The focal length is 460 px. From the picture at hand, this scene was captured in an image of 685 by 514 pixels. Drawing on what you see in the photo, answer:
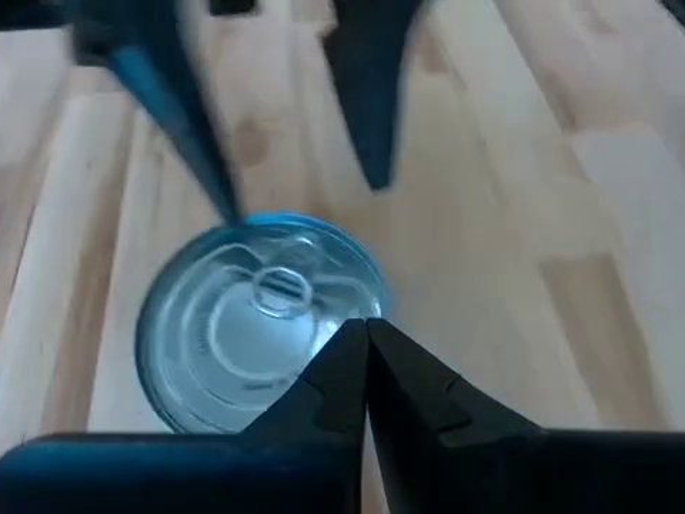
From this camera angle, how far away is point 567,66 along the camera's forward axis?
264 mm

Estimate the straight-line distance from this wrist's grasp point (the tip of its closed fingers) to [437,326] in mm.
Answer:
81

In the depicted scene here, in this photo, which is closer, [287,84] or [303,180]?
[303,180]

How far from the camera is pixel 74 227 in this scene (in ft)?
0.71

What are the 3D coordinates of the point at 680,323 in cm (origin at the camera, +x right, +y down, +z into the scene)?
(13.1, 2.6, 18.3)

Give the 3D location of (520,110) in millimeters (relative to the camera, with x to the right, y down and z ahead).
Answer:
(93, -77, 247)

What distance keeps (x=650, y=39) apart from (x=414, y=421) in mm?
307

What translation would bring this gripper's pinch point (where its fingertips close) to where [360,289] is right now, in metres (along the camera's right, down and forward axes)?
(0.000, -0.009, 0.051)

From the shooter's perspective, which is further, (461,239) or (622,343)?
(461,239)

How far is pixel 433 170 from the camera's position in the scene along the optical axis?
8.93 inches

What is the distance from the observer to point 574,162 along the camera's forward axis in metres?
0.23

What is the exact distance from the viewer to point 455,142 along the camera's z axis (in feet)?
0.77

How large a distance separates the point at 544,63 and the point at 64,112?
275 millimetres

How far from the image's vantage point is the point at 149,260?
205 millimetres

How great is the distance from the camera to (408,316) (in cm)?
18.7

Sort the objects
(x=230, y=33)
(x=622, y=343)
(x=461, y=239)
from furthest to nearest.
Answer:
(x=230, y=33), (x=461, y=239), (x=622, y=343)

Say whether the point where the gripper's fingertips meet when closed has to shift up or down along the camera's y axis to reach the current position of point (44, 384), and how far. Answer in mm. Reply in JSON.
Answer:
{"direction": "down", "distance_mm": 30}

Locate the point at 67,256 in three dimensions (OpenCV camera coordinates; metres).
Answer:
(-0.126, 0.000, 0.207)

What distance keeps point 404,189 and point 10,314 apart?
18.4cm

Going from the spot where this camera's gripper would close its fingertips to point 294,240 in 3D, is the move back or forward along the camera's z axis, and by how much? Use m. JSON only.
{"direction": "forward", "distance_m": 0.051}

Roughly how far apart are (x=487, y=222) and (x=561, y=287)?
0.137 feet

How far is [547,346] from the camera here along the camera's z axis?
0.588 feet

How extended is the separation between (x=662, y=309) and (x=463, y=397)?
160 mm

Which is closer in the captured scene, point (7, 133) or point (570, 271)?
point (570, 271)

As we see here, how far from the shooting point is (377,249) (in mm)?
204

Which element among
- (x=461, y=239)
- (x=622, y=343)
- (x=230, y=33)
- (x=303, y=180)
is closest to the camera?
(x=622, y=343)

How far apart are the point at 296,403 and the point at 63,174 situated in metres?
0.23
